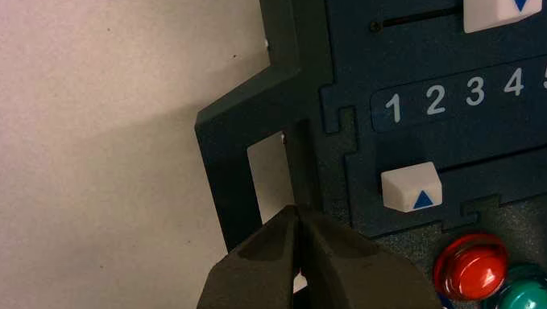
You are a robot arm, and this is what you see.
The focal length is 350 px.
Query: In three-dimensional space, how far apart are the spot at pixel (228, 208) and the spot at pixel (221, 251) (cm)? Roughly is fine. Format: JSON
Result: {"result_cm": 11}
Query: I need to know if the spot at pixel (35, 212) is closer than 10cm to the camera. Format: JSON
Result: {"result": false}
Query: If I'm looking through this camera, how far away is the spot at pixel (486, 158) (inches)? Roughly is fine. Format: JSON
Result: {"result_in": 5}
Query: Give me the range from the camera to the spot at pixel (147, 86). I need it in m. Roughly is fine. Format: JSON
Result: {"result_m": 0.19}
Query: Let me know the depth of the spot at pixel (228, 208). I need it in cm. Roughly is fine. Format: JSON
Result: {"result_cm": 13}
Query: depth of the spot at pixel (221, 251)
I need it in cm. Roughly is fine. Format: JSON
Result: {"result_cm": 23}
